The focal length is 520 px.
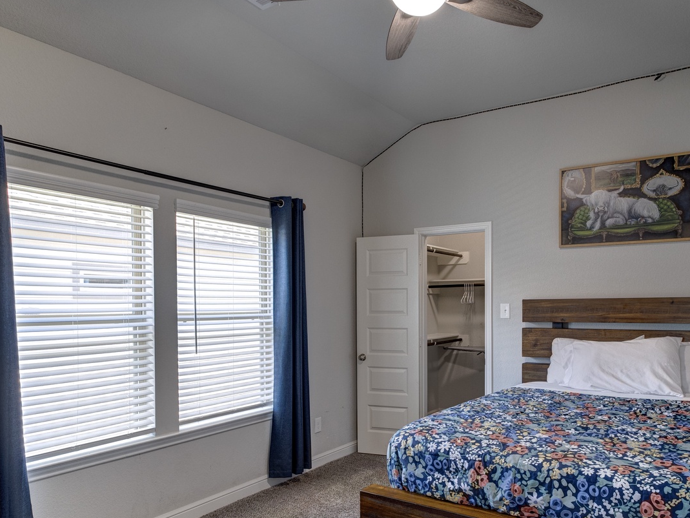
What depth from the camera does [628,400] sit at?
264cm

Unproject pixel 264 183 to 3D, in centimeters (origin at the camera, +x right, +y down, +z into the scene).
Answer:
(-56, -54, 391)

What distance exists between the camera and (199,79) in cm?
331

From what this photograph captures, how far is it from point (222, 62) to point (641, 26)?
94.9 inches

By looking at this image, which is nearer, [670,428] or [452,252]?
[670,428]

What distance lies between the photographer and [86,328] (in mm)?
2843

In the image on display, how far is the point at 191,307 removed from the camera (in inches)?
133

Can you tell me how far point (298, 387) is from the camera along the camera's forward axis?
3.80m

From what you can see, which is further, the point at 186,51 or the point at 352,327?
the point at 352,327

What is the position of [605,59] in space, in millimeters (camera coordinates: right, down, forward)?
(1665, -1268, 3217)

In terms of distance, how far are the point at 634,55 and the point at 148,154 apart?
3017 millimetres

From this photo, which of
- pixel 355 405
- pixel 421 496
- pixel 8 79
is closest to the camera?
pixel 421 496

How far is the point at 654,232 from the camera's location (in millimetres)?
3311

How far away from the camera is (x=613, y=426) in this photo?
6.98ft

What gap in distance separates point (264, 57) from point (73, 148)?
1189 millimetres

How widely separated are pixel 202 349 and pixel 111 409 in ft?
2.15

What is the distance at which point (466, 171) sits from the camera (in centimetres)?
424

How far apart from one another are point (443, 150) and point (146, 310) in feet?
8.64

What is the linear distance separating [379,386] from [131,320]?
219 centimetres

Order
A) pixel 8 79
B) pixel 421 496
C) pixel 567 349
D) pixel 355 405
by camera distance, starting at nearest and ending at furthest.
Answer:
pixel 421 496
pixel 8 79
pixel 567 349
pixel 355 405

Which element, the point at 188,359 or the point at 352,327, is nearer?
the point at 188,359

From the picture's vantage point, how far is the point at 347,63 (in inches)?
136

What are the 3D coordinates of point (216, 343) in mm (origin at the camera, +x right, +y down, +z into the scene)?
(-827, 567, 3518)
